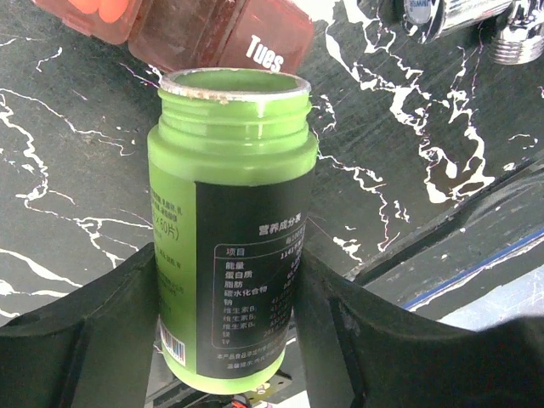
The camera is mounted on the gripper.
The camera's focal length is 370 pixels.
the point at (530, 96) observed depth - 21.3 cm
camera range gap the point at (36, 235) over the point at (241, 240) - 8.1 cm
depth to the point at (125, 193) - 17.9 cm
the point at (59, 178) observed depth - 16.2 cm
